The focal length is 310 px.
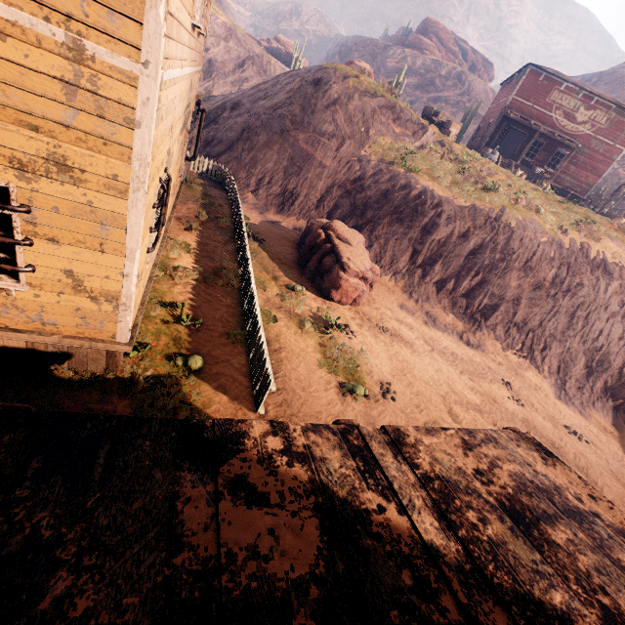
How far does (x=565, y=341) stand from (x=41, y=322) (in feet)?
60.2

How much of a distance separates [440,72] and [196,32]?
6031 centimetres

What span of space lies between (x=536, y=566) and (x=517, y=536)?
0.16 m

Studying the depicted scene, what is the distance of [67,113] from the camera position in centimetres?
345

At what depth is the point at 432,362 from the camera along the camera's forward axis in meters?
11.1

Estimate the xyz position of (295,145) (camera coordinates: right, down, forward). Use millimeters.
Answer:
(-1021, -9949, 18672)

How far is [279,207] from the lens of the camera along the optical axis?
57.8 ft

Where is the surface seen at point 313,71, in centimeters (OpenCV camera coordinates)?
(10, -1606, 2084)

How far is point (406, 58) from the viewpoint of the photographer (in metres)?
53.9

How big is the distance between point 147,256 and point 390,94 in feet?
75.6

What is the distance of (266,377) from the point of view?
630 cm

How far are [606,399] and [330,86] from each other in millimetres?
21915

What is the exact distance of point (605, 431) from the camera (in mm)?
12125

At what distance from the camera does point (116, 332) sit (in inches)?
207

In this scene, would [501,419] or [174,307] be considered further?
[501,419]

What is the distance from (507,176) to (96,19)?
25.0 m

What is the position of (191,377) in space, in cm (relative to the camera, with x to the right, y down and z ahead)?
(-253, 136, 655)

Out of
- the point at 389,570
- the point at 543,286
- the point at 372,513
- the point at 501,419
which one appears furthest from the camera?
the point at 543,286

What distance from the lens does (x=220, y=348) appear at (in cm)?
762

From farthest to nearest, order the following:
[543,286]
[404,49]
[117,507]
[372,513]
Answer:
[404,49]
[543,286]
[372,513]
[117,507]

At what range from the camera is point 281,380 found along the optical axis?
7.60 meters

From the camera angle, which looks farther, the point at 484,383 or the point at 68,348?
the point at 484,383

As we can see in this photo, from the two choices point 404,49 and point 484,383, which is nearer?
point 484,383
